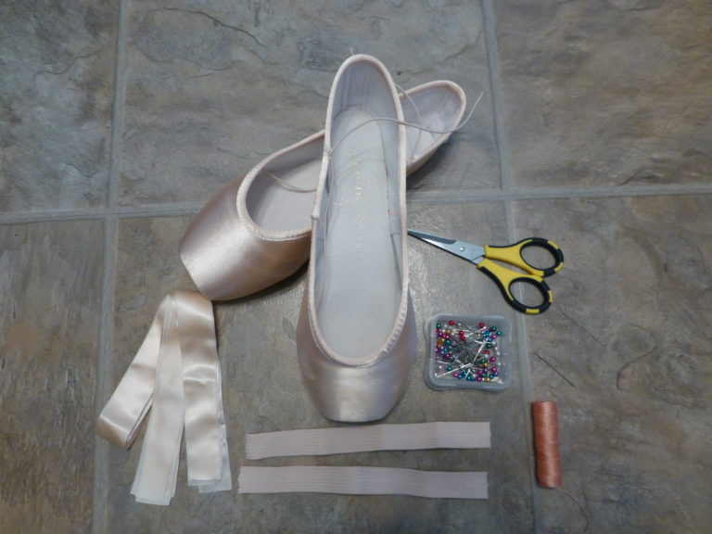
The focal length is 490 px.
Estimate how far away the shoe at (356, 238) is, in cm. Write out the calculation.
Edge pixels: (356, 54), (356, 423)
Real span parallel to the image plane ≈ 24.3 cm
Apparent span = 423 - 54 = 369 px
Distance from the camera = focal length · real span / apparent span = 490 · 24.3 / 369 = 32.3 cm
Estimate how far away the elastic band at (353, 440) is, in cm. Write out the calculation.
Edge pixels: (245, 445), (491, 432)
Real span parallel to the image plane ≈ 17.7 cm
Apparent span = √((491 - 245)² + (445 - 432)²) = 246 px
Distance from the camera = focal length · real span / apparent span = 490 · 17.7 / 246 = 35.3 cm
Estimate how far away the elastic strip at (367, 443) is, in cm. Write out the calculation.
Edge pixels: (244, 445), (490, 433)
Real span parallel to the image plane ≈ 17.7 cm
Apparent span = √((490 - 244)² + (445 - 433)²) = 246 px
Distance from the camera = focal length · real span / apparent span = 490 · 17.7 / 246 = 35.3 cm
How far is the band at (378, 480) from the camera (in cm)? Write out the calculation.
Edge pixels: (237, 477), (488, 483)
Real span parallel to the image plane ≈ 17.8 cm
Apparent span = √((488 - 237)² + (483 - 477)²) = 251 px
Distance from the camera = focal length · real span / apparent span = 490 · 17.8 / 251 = 34.7 cm
